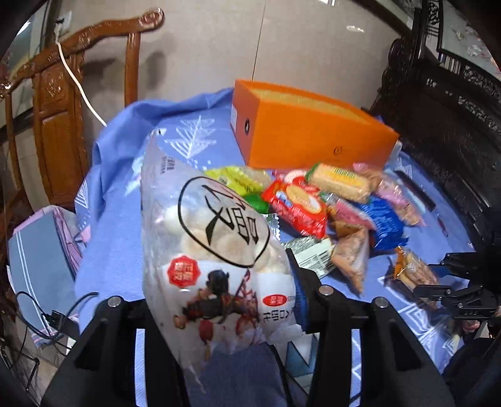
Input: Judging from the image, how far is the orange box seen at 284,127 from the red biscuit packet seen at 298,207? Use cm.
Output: Around 13.0 cm
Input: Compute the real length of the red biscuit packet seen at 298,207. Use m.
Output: Around 0.077 m
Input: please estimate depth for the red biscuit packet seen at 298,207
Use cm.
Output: Around 20.0 cm
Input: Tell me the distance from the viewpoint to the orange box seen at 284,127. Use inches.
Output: Around 10.3 in
